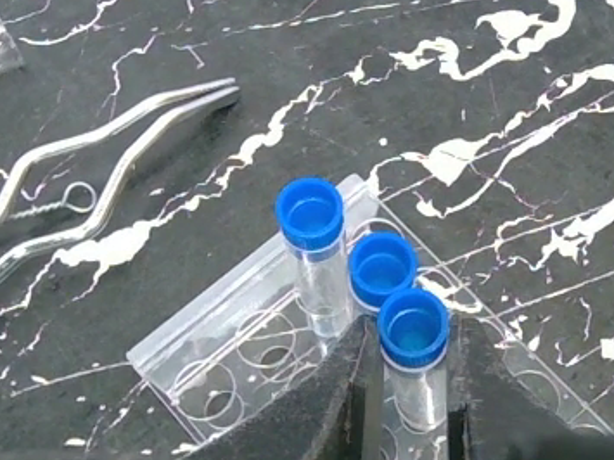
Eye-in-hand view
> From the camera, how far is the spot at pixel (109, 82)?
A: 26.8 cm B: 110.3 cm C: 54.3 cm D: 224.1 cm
A
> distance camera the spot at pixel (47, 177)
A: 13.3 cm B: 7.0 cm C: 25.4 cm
C
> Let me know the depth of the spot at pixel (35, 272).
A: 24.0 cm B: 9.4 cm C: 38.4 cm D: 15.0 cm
A
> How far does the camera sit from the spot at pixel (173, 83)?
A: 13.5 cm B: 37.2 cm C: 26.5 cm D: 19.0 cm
C
